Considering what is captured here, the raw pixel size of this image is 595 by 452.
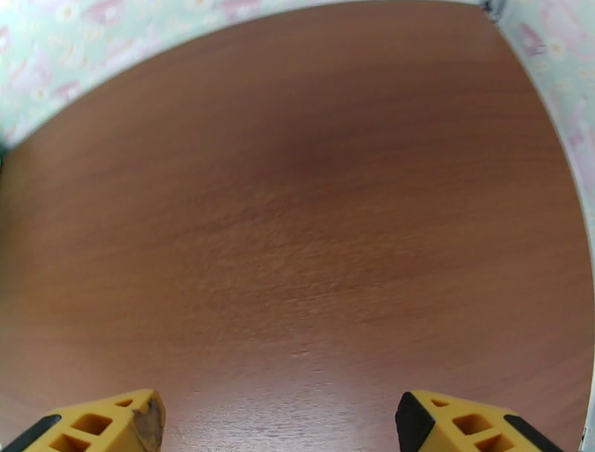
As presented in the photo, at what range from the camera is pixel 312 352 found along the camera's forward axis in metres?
0.257

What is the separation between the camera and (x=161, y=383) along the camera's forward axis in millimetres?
276

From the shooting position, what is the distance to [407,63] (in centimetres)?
27.6

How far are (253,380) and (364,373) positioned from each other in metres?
0.097

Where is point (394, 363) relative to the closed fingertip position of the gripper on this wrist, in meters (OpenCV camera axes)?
(0.088, 0.052, 0.154)

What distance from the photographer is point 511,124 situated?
24.8cm

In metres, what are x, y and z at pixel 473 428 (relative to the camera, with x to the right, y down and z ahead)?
(0.054, 0.054, 0.067)

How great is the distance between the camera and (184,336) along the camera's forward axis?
0.278 m

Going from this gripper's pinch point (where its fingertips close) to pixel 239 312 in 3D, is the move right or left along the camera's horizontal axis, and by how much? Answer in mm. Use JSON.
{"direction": "left", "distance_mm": 46}

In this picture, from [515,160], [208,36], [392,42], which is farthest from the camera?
[208,36]

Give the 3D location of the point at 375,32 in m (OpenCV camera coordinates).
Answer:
(0.101, -0.249, 0.287)

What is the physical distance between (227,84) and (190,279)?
0.695 ft

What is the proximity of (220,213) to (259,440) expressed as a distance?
220mm

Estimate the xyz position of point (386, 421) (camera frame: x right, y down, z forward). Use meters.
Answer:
(0.088, 0.158, 0.239)

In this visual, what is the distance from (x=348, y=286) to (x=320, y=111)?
6.61 inches

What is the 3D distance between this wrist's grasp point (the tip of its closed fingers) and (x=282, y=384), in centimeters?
18.3

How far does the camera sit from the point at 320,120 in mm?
282

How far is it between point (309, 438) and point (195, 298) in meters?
0.169

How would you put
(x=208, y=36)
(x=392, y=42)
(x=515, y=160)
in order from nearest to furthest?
(x=515, y=160) → (x=392, y=42) → (x=208, y=36)

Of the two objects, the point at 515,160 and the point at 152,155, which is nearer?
the point at 515,160

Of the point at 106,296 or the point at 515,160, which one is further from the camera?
the point at 106,296

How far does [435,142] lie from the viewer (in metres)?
0.261

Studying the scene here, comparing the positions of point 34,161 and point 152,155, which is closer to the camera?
point 152,155

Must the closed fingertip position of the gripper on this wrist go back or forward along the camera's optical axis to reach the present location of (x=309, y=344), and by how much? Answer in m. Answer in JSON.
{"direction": "forward", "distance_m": 0.169}

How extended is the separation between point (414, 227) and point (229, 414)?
241mm

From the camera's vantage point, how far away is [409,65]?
275 mm

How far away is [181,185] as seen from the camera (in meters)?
0.298
